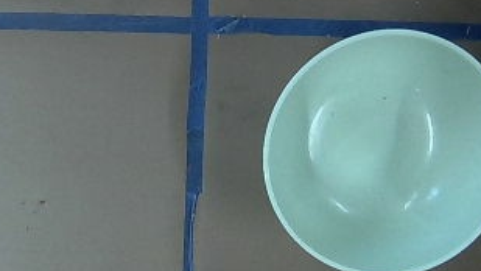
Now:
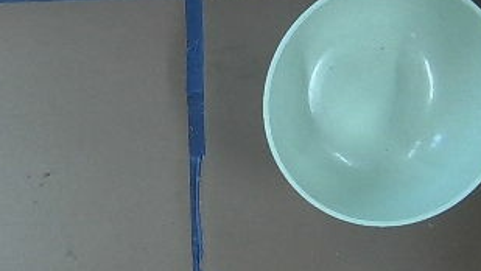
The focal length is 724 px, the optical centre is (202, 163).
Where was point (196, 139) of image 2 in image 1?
[194, 176]
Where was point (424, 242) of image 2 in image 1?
out of view
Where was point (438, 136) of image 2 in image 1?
[435, 189]
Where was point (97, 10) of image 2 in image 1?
[103, 42]
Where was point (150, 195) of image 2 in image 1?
[144, 229]
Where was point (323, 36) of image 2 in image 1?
[326, 83]
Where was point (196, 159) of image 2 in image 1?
[192, 196]
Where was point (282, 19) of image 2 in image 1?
[287, 63]
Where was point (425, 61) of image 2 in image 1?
[426, 113]
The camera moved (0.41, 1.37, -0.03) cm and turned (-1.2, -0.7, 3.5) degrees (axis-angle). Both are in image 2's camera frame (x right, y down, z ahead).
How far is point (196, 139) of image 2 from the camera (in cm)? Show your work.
Match in image 1: (194, 176)
Lens distortion: small
Without the rotation = (194, 176) rotated by (1.2, 0.7, -3.5) degrees = (203, 161)
Parallax in y = 161 - 139 = 22 px
Pixels from centre = 161 - 163 = -2 px
Depth = (focal length * move down - pixels from centre * move ahead) / parallax = (724 * 1.37 - (-2) * (-0.03)) / 22 = (991.88 - 0.06) / 22 = 991.82 / 22 = 45.1 cm
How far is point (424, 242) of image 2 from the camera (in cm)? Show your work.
Match in image 1: out of view, so can't triangulate
Depth by eye: about 46.5 cm
